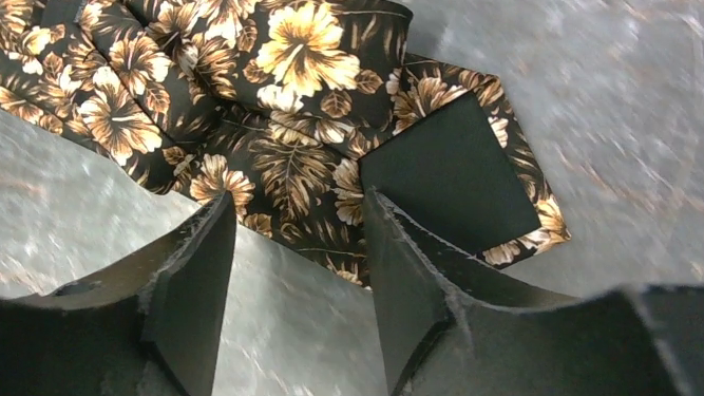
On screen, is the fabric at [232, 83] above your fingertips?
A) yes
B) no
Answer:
A
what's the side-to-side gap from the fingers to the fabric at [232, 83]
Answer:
Left by 0.8 inches
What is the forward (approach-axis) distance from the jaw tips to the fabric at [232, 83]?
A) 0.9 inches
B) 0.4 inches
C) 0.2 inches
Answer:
A
